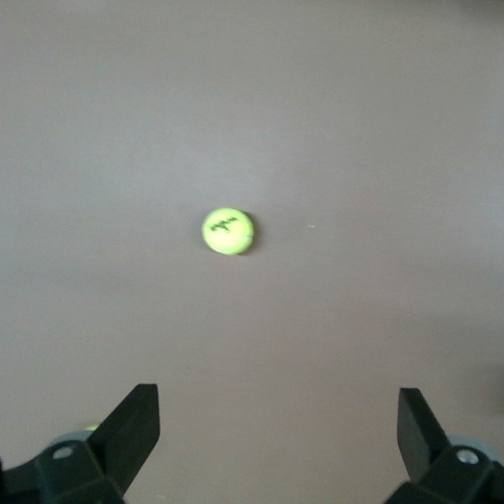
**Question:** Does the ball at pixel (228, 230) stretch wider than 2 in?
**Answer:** yes

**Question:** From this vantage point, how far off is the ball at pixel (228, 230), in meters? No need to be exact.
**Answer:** That's 0.58 m.

